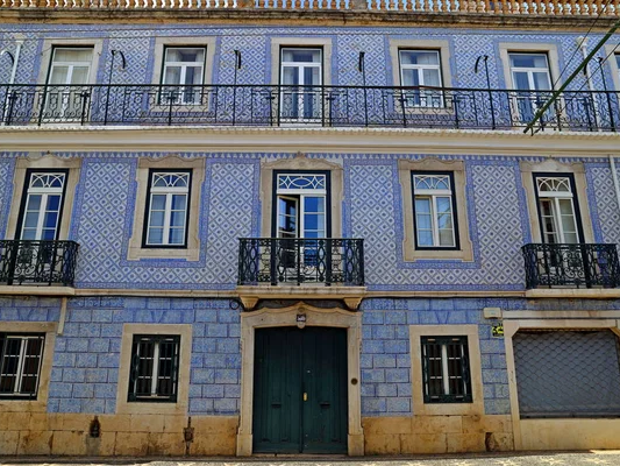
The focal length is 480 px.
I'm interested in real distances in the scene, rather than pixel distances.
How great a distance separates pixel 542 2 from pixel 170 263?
9685 mm

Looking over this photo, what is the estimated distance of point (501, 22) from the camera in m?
10.3

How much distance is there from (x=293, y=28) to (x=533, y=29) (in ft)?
16.8

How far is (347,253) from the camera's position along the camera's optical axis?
8471 mm

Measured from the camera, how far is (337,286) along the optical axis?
8163 millimetres

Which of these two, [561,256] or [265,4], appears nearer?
[561,256]

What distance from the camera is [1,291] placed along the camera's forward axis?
8.16 meters

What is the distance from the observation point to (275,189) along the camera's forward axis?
29.7ft

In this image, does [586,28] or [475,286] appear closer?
[475,286]

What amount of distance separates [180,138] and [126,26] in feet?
10.3

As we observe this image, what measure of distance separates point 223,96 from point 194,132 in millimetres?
1111

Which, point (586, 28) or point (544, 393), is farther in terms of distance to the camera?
point (586, 28)

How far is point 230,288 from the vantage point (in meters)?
8.44

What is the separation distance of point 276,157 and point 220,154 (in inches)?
42.3

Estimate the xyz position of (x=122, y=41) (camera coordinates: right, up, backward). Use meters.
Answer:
(-3.93, 4.02, -10.04)

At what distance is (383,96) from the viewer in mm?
9638

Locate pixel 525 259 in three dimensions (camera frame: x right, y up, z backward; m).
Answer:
(3.86, -0.47, -8.67)

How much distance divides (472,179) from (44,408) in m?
8.55

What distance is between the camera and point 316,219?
29.5ft

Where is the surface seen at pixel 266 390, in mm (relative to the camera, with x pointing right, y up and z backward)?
(-737, -2693, -8202)

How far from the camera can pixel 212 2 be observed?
10.3m
